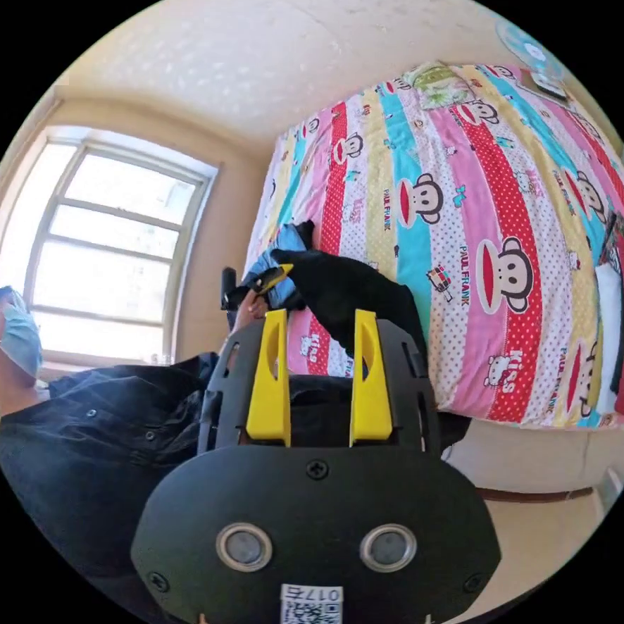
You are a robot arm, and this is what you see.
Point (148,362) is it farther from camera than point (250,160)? no
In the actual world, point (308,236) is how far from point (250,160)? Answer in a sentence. Point (308,236) and point (250,160) sit about 139.9 cm from each other.
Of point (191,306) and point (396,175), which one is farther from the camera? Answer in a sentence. Of point (396,175) and point (191,306), the more remote from the camera is point (191,306).
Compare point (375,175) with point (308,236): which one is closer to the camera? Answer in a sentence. Comparing point (375,175) with point (308,236), the nearer to the camera is point (375,175).
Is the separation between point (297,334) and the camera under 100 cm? yes
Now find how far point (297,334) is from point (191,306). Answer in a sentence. Point (191,306) and point (297,334) are 103.3 cm apart.
